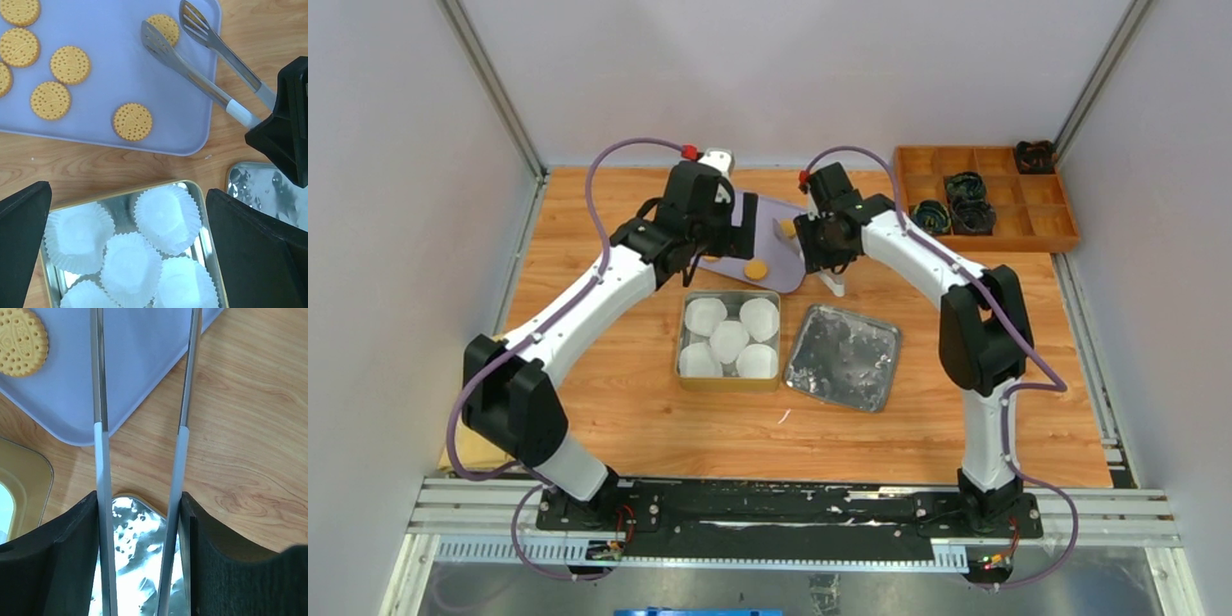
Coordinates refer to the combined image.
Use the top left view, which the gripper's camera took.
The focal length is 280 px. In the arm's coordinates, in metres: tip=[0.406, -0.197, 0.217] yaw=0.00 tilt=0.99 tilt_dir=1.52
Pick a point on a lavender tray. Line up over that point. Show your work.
Lavender tray: at (108, 26)
Spot straight below the gripper: (116, 189)
Error right in the image ~ -0.016 m
Error up in the image ~ 0.207 m
Image right, in the arm's axes = (cos(yaw), sin(yaw)) = (cos(0.00), sin(0.00)) = (1.000, 0.000)
Image up, in the arm's axes = (-sin(yaw), cos(yaw)) = (0.000, 1.000)
Move = error right * image right + error up * image up = -0.016 * (1.000, 0.000) + 0.207 * (0.000, 1.000) = (-0.016, 0.207) m
Goal = tip + move = (0.406, -0.197) + (-0.016, 0.207) = (0.390, 0.010) m
Length of the move = sqrt((-0.016)**2 + 0.207**2) = 0.208 m
Lined up to begin with (within 0.02 m)? 0.208 >= 0.02, so no
